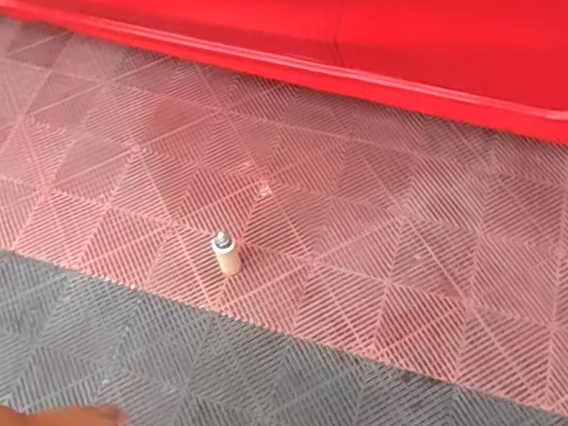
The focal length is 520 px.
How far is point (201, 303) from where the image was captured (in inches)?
52.32

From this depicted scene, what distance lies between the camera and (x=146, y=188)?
149.8cm

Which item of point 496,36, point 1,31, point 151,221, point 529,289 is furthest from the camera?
point 1,31

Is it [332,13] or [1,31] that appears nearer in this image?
[332,13]

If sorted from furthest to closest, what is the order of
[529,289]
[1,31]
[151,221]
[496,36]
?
[1,31] → [151,221] → [529,289] → [496,36]

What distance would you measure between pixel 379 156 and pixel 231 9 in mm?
577

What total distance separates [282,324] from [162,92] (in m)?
0.835

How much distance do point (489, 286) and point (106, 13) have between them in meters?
1.258

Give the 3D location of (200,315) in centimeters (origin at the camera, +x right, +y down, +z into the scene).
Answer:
(-20.9, 25.9, 131.5)

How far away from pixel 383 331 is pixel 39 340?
34.01 inches

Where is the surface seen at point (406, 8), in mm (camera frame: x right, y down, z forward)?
(275, -459, 1172)

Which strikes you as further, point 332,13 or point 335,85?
point 335,85

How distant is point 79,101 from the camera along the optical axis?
1648mm

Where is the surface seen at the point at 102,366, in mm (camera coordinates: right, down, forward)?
(-447, 377, 1284)

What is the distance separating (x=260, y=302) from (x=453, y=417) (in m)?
0.520

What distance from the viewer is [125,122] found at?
159.9 cm

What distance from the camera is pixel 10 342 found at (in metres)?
1.328

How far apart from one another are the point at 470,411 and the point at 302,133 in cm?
86.6

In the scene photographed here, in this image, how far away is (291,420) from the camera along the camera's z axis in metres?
1.191

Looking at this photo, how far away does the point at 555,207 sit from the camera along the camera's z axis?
1.417 m

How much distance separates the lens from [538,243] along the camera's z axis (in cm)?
136.6

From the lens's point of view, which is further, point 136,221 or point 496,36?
point 136,221

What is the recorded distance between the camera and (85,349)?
51.37 inches
